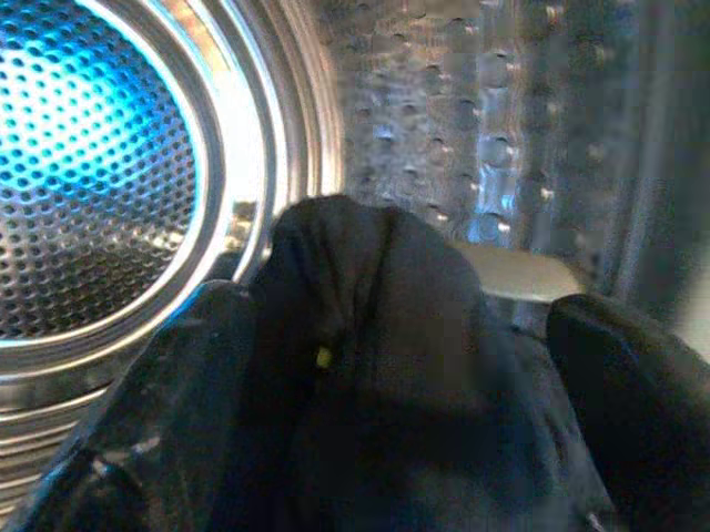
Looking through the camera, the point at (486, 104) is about 355 millimeters away.
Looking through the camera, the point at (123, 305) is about 474 millimeters away.
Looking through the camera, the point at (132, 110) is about 439 millimeters away.
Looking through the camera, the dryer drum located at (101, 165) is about 439 millimeters away.
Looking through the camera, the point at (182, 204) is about 482 millimeters away.
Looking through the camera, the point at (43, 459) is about 397 millimeters away.
